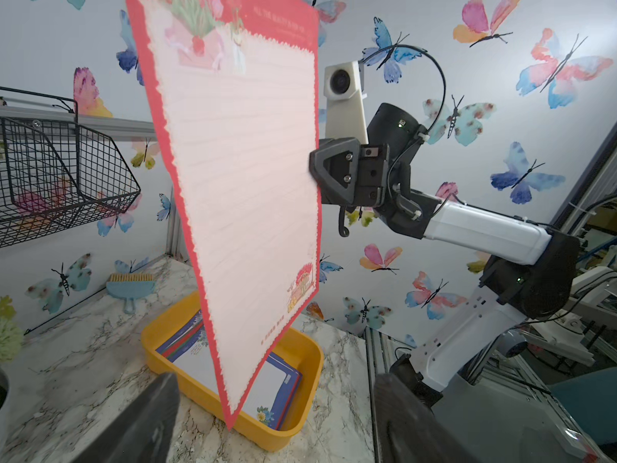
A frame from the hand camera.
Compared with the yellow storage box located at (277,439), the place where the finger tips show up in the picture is higher.
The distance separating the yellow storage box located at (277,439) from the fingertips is 16.4 inches.
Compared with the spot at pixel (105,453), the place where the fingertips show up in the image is higher.
